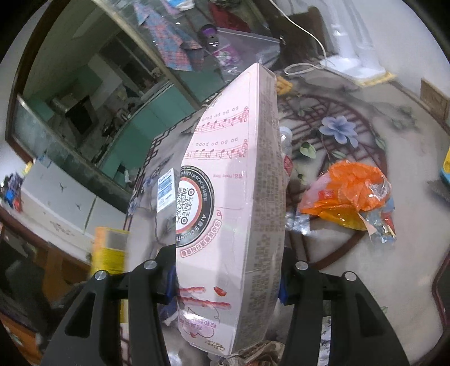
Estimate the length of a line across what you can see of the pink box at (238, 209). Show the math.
Physical size ≈ 5.7 cm
Edges: (176, 205), (285, 213)
Size in pixels = sqrt((285 - 176)^2 + (213 - 205)^2) = 109 px
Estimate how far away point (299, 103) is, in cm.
35.1
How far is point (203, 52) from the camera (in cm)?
77.7
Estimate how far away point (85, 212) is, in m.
1.316
